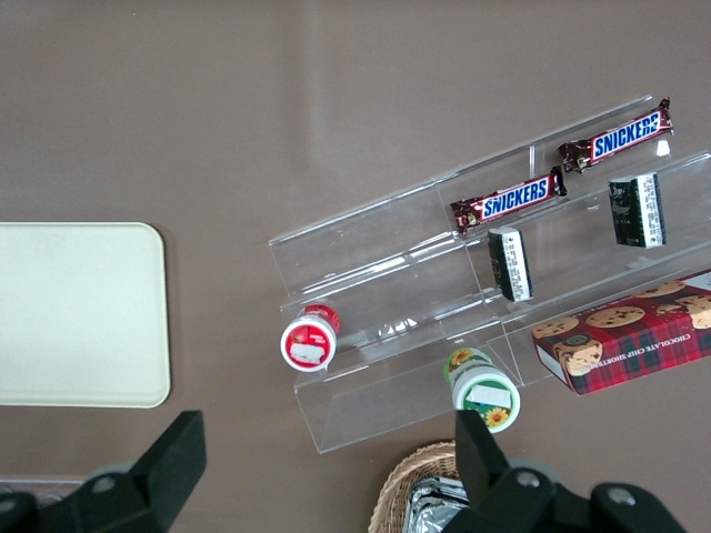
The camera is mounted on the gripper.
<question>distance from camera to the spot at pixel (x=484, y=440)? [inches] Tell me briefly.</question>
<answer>4.7 in.</answer>
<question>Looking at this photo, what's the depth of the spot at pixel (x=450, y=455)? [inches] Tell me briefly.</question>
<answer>Close to 23.4 in.</answer>
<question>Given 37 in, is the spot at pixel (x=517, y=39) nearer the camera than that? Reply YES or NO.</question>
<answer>YES</answer>
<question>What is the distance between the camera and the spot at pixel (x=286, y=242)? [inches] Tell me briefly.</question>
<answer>Roughly 22.4 in.</answer>
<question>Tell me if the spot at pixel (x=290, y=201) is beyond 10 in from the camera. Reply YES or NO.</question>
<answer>YES</answer>
